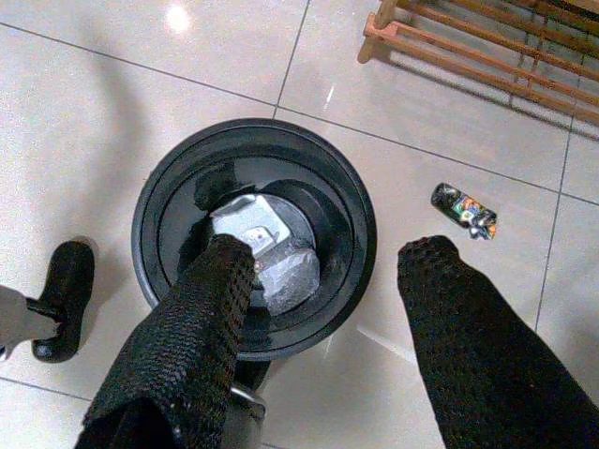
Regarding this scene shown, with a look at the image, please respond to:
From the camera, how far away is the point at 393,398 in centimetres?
61.5

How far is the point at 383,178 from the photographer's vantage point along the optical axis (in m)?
0.656

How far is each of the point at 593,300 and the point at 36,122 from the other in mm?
1007

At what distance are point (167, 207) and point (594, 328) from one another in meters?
0.735

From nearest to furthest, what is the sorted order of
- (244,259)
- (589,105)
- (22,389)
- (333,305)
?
(244,259)
(333,305)
(22,389)
(589,105)

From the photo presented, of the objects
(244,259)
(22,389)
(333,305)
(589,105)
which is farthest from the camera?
(589,105)

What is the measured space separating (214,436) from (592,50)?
0.916 metres

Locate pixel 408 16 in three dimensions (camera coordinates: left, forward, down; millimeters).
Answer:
(-200, 687, -384)

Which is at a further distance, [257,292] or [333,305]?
[257,292]

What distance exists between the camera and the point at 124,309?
0.596m

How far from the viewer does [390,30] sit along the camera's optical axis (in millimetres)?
608

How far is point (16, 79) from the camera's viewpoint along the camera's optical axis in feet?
2.050

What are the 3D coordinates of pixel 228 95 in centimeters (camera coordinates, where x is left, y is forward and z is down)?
(12.4, 65.0, -22.4)

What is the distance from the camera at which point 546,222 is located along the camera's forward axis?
672 mm

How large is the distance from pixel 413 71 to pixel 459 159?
0.180m

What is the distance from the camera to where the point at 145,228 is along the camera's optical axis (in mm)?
380

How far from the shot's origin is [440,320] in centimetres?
7.7

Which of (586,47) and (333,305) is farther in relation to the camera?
(586,47)

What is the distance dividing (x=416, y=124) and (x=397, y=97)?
0.059 meters

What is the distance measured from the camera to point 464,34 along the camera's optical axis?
0.697 meters

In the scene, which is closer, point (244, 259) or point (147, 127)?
point (244, 259)

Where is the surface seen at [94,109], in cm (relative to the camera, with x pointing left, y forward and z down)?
(34.6, 62.9, -19.4)

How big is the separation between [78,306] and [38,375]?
122 mm
